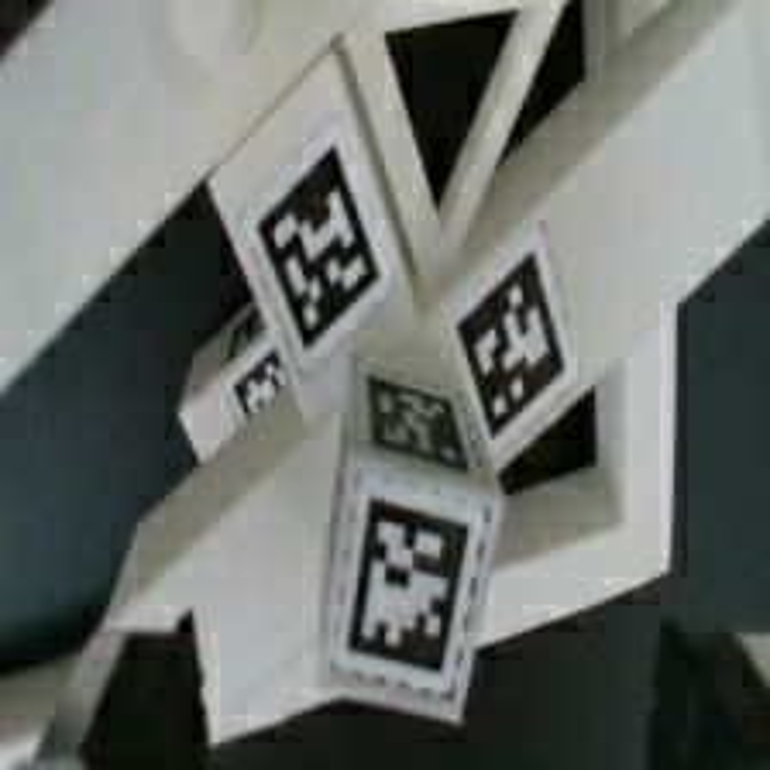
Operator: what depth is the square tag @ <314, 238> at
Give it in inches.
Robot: approx. 4.7 in
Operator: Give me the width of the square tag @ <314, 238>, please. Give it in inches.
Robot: approx. 1.0 in
